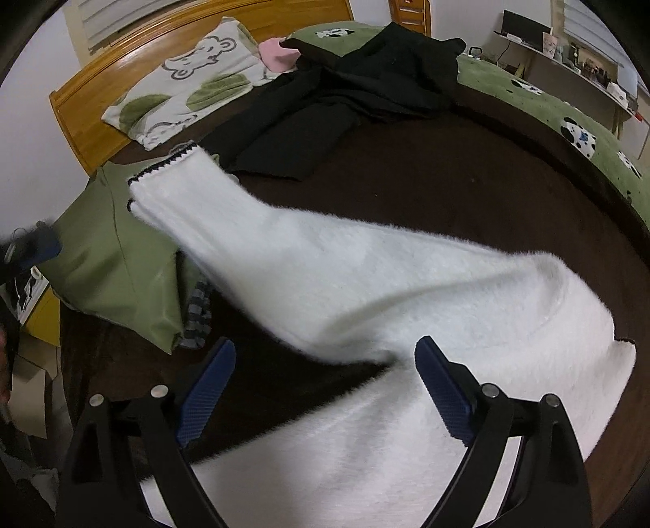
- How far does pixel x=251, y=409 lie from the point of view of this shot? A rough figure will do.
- 19 cm
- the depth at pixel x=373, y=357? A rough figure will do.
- 19 cm
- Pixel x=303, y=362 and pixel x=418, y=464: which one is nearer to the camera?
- pixel x=418, y=464
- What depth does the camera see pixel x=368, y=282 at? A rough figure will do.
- 22 cm
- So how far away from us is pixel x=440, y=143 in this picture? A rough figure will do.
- 37 cm
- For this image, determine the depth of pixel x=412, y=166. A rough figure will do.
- 34 cm
